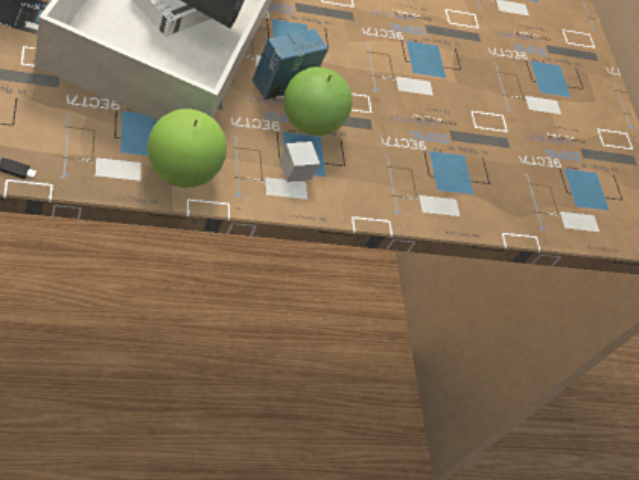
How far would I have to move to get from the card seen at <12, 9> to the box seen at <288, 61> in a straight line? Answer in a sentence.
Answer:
I get 12.5 in.
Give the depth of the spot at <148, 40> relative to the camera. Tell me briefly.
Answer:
About 40.9 in from the camera.
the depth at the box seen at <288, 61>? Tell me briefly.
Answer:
39.6 in from the camera.
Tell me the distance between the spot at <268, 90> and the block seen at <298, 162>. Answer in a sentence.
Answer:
I'd say 4.4 in.
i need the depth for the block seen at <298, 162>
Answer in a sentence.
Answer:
It's roughly 38.4 in from the lens.
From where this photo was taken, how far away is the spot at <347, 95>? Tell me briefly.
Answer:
Estimated at 39.6 in.
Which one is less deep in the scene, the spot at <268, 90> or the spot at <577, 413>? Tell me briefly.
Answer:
The spot at <268, 90>, I think.
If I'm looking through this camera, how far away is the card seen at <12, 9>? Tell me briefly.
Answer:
Roughly 39.4 in.
